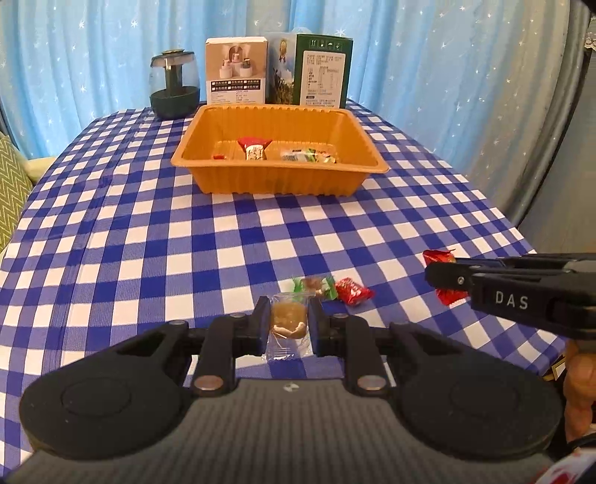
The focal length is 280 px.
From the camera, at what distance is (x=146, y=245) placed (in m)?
0.289

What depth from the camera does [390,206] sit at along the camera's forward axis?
1.237 feet

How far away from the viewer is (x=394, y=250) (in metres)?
0.315

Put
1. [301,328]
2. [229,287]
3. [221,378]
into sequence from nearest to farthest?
[221,378]
[301,328]
[229,287]

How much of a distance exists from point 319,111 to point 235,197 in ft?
0.761

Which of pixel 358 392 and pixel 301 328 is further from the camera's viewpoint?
pixel 301 328

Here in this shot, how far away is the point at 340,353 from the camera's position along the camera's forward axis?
3.59 inches

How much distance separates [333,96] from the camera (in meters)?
0.537

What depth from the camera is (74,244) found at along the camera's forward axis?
27.5cm

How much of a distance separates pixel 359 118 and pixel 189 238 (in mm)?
533

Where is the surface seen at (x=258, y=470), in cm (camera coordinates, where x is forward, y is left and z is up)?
(3.5, 0.6, -4.1)

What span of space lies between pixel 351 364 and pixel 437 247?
1.009ft

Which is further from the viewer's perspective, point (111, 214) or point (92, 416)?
point (111, 214)

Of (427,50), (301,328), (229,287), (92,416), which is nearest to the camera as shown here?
(92,416)

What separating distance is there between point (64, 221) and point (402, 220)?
47.9 cm

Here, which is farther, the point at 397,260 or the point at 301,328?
the point at 397,260

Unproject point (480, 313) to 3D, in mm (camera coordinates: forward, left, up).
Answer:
(248, -212, -87)

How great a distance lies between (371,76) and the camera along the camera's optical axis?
31.76 inches

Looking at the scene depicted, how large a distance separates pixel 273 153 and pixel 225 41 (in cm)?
29.3

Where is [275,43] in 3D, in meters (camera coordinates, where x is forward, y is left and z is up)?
(0.530, 0.034, 0.443)

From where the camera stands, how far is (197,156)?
14.64 inches

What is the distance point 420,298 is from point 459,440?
252 millimetres

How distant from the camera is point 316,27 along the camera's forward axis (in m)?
0.678
